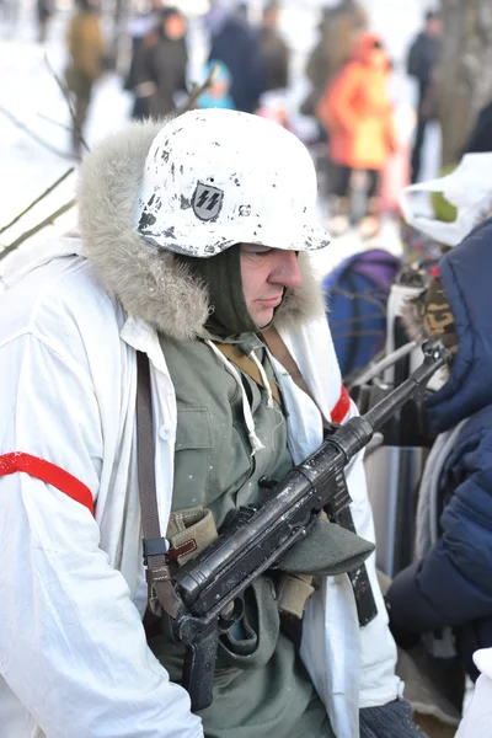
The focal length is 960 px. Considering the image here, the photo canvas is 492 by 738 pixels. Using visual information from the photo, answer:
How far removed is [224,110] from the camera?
205cm

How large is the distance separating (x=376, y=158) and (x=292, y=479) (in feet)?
28.5

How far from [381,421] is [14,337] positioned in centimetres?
101

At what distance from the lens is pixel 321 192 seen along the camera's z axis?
432 inches

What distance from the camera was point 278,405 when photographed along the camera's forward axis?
2.36 meters

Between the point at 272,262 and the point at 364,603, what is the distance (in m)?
0.95

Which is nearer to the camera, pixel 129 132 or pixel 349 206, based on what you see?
pixel 129 132

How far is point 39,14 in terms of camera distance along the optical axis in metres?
14.6

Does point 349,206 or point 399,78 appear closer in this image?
point 349,206

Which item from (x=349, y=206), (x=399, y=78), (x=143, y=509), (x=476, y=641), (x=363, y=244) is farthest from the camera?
(x=399, y=78)

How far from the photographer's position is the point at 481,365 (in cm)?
269

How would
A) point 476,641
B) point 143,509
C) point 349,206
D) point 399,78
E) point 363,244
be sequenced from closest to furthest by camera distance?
point 143,509 < point 476,641 < point 363,244 < point 349,206 < point 399,78

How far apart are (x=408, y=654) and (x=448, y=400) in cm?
85

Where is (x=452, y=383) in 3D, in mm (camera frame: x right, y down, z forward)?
(590, 41, 2756)

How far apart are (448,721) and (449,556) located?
2.03ft

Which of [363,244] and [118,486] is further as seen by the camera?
[363,244]

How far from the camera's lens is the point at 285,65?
11.8 meters

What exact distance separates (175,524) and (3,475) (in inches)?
15.8

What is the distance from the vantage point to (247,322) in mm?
2107

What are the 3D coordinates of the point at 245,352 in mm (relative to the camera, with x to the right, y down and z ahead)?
(-1, -40, 2293)

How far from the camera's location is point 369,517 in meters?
2.61

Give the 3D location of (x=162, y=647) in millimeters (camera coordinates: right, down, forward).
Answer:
(-181, 608, 2100)

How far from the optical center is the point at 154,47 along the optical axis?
11539 millimetres
